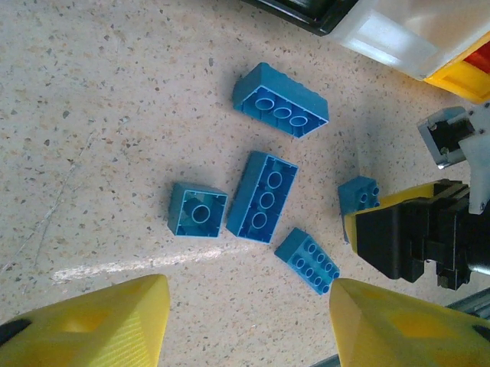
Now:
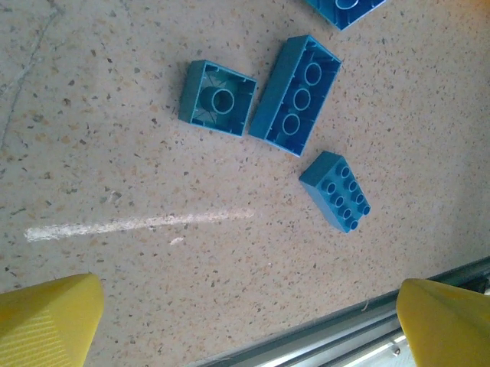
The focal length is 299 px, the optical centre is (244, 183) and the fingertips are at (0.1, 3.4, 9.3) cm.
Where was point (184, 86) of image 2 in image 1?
[171, 199]
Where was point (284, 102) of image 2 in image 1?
[252, 205]
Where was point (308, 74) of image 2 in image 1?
[271, 181]
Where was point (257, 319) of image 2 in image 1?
out of view
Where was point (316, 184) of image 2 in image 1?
[288, 260]
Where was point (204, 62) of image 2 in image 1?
[184, 189]
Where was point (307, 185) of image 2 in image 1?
[281, 259]
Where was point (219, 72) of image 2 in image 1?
[196, 194]
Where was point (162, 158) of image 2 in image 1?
[156, 255]
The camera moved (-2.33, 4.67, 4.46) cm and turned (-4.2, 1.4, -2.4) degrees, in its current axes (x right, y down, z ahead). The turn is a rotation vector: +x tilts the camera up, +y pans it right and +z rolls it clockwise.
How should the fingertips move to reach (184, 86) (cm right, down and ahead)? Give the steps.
In image 1: (171, 199)
Lens distortion: small
Corrected for the turn = (171, 199) rotated by (4.2, -1.4, 2.4) degrees = (163, 174)
Disparity in y = 174 - 86 = 88 px
Pixels from centre = 174 - 183 = -9 px
Depth = (focal length × move down - pixels from centre × move ahead) / disparity = (299 × 4.67 - (-9) × 4.46) / 88 = (1396.33 - (-40.14)) / 88 = 1436.47 / 88 = 16.3 cm
Right of the camera = (x - centre x) × depth / focal length = (184 - 244) × 16.3 / 299 = -3.3 cm
Down from the camera = (y - centre y) × depth / focal length = (86 - 183) × 16.3 / 299 = -5.3 cm
From the fingertips = (right, down, depth) - fingertips = (-3.3, -5.3, 16.3) - (0.1, 3.4, 9.3) = (-3.4, -8.7, 7.0) cm
If I closed now, would that point be between the fingertips? no
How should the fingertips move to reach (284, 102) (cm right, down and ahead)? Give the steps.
In image 1: (252, 205)
Lens distortion: small
Corrected for the turn = (252, 205) rotated by (4.2, -1.4, 2.4) degrees = (244, 183)
Disparity in y = 183 - 102 = 81 px
Pixels from centre = 183 - 183 = 0 px
Depth = (focal length × move down - pixels from centre × move ahead) / disparity = (299 × 4.67 - 0 × 4.46) / 81 = (1396.33 - 0) / 81 = 1396.33 / 81 = 17.2 cm
Right of the camera = (x - centre x) × depth / focal length = (284 - 244) × 17.2 / 299 = 2.3 cm
Down from the camera = (y - centre y) × depth / focal length = (102 - 183) × 17.2 / 299 = -4.7 cm
From the fingertips = (right, down, depth) - fingertips = (2.3, -4.7, 17.2) - (0.1, 3.4, 9.3) = (2.2, -8.1, 7.9) cm
If I closed now, would that point be between the fingertips? no
